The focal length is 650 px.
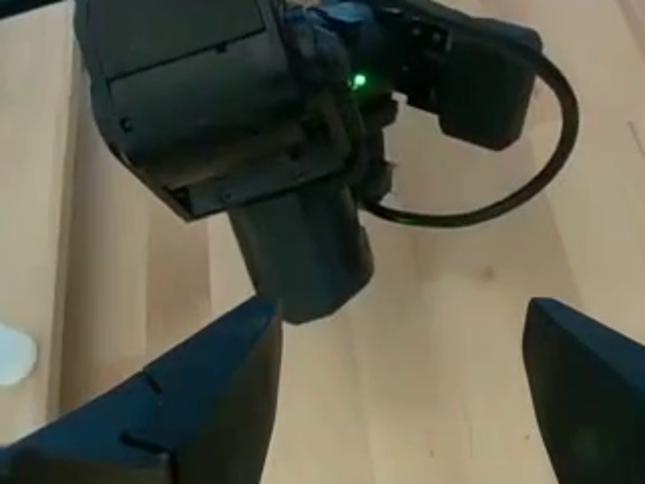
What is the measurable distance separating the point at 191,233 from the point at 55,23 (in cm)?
22.8

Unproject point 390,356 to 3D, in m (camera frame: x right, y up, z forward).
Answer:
(0.043, -0.070, 0.404)

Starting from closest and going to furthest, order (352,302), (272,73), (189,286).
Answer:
(272,73)
(352,302)
(189,286)

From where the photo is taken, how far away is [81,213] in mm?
511

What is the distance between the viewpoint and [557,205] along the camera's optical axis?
41.6 centimetres

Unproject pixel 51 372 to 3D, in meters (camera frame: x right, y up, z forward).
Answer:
(-0.167, -0.080, 0.410)

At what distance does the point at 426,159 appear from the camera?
45.6 cm

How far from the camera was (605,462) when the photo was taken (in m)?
0.078

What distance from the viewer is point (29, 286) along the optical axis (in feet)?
1.427

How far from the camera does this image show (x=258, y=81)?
0.199 metres

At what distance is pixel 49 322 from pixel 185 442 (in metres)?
0.391

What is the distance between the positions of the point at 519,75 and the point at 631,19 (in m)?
0.222

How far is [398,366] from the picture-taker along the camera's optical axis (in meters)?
0.400

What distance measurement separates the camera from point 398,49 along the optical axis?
326 millimetres

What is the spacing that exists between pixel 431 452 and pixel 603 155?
0.223 meters

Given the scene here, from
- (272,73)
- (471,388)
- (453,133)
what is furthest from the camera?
(471,388)

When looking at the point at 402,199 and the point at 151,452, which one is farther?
the point at 402,199

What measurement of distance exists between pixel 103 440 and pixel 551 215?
39.3 centimetres

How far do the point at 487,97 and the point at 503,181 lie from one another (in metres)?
0.128

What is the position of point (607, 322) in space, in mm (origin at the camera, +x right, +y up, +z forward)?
(169, -47, 379)

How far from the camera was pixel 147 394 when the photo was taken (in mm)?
71

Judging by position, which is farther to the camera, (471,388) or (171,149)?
(471,388)

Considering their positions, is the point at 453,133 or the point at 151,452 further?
the point at 453,133
